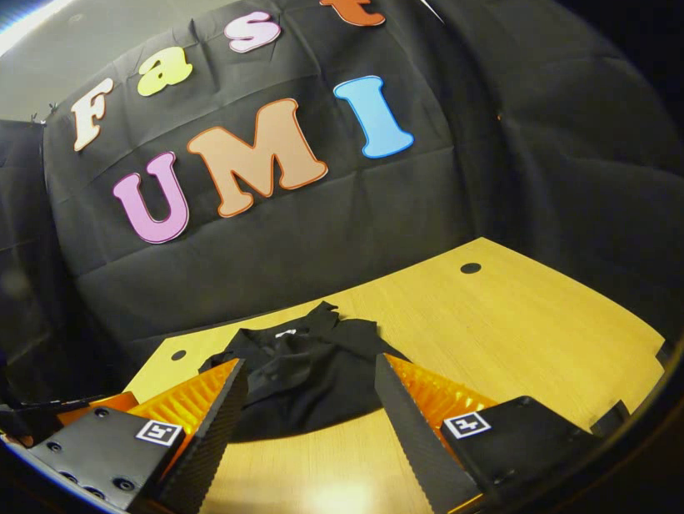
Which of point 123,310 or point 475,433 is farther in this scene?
point 123,310

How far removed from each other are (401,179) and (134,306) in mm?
1159

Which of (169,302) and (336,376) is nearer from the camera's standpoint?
(336,376)

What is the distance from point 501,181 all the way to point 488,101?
38.0cm

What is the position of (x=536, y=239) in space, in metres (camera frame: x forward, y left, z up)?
(0.991, -0.861, 0.094)

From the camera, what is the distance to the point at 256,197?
824 millimetres

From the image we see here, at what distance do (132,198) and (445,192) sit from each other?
111.0 cm

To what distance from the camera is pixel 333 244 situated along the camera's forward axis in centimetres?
90.2

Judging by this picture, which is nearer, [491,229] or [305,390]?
[305,390]

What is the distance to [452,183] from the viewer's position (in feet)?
2.937

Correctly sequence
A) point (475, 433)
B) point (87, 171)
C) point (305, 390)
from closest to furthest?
point (475, 433) < point (305, 390) < point (87, 171)

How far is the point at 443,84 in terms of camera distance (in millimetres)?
804

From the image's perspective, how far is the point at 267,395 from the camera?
36.9 cm

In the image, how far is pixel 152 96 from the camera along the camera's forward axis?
0.646m

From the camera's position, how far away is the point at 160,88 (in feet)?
2.106

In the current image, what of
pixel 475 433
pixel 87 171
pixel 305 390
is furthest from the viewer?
pixel 87 171

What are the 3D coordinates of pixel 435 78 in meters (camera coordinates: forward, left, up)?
(0.795, -0.386, 0.761)

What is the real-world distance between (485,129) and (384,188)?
525 mm

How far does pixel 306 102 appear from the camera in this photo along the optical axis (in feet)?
2.543

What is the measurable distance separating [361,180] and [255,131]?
15.23 inches

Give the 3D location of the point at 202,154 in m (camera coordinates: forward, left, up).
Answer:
(0.751, 0.433, 0.383)

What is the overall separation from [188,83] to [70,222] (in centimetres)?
81.5

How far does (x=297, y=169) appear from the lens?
2.704 ft
